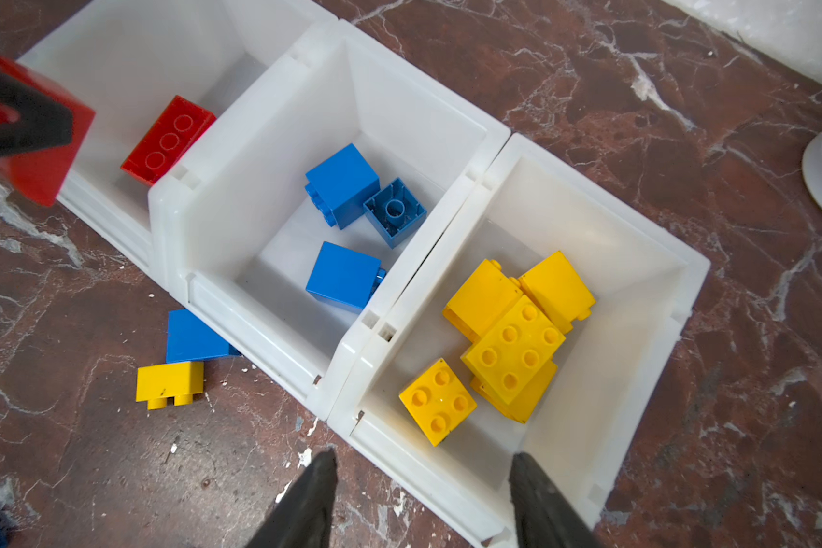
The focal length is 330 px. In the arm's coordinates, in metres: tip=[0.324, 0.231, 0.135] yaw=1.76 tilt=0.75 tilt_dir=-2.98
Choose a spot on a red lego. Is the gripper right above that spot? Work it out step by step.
Red lego: at (184, 120)
Where the gripper would land: (410, 424)
Gap right in the image ≈ -0.164 m
Gap up in the image ≈ 0.195 m
Image right, in the arm's axes = (cos(yaw), sin(yaw)) = (cos(1.76), sin(1.76)) = (-0.188, 0.982)
Image up, in the arm's axes = (-sin(yaw), cos(yaw)) = (-0.982, -0.188)
Move = gap right × image right + gap up × image up = -0.164 × (-0.188, 0.982) + 0.195 × (-0.982, -0.188) = (-0.161, -0.198) m
New position = tip + move = (0.324, 0.231) + (-0.161, -0.198) = (0.163, 0.033) m
Distance to move = √((-0.161)² + (-0.198)²) = 0.255 m
Lined up (within 0.02 m)? 0.255 ≥ 0.02, so no
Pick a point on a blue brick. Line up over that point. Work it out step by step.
Blue brick: at (194, 344)
Where the gripper would land: (410, 424)
Gap right in the image ≈ -0.137 m
Gap up in the image ≈ 0.045 m
Image right, in the arm's axes = (cos(yaw), sin(yaw)) = (cos(1.76), sin(1.76)) = (-0.188, 0.982)
Image up, in the arm's axes = (-sin(yaw), cos(yaw)) = (-0.982, -0.188)
Move = gap right × image right + gap up × image up = -0.137 × (-0.188, 0.982) + 0.045 × (-0.982, -0.188) = (-0.018, -0.143) m
New position = tip + move = (0.324, 0.231) + (-0.018, -0.143) = (0.306, 0.088) m
Distance to move = √((-0.018)² + (-0.143)²) = 0.144 m
Lined up to begin with (within 0.02 m)? 0.144 ≥ 0.02, so no
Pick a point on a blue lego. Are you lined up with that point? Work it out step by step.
Blue lego: at (342, 185)
Where the gripper would land: (410, 424)
Gap right in the image ≈ -0.045 m
Gap up in the image ≈ 0.140 m
Image right, in the arm's axes = (cos(yaw), sin(yaw)) = (cos(1.76), sin(1.76)) = (-0.188, 0.982)
Image up, in the arm's axes = (-sin(yaw), cos(yaw)) = (-0.982, -0.188)
Move = gap right × image right + gap up × image up = -0.045 × (-0.188, 0.982) + 0.140 × (-0.982, -0.188) = (-0.129, -0.071) m
New position = tip + move = (0.324, 0.231) + (-0.129, -0.071) = (0.195, 0.160) m
Distance to move = √((-0.129)² + (-0.071)²) = 0.147 m
Lined up (within 0.02 m)? 0.147 ≥ 0.02, so no
